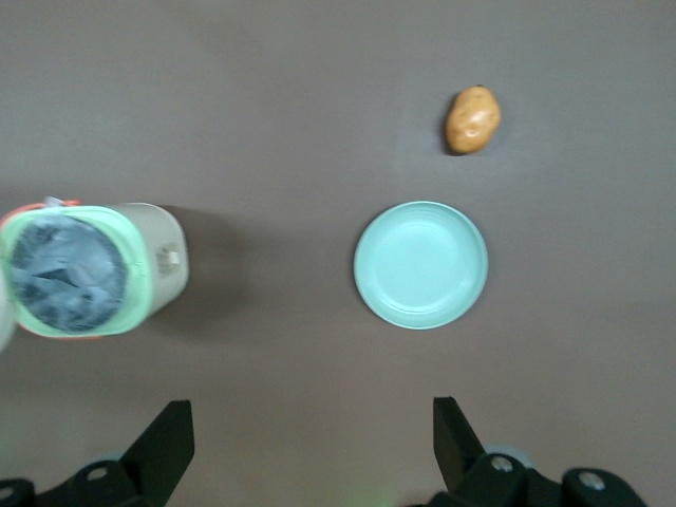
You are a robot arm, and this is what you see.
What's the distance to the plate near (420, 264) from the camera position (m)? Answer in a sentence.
The plate near (420, 264) lies at roughly 0.630 m from the camera.
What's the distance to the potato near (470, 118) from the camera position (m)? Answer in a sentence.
The potato near (470, 118) lies at roughly 0.552 m from the camera.
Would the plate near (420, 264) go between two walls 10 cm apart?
no
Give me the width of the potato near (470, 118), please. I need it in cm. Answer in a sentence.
Width-wise, the potato near (470, 118) comes in at 6.9 cm.
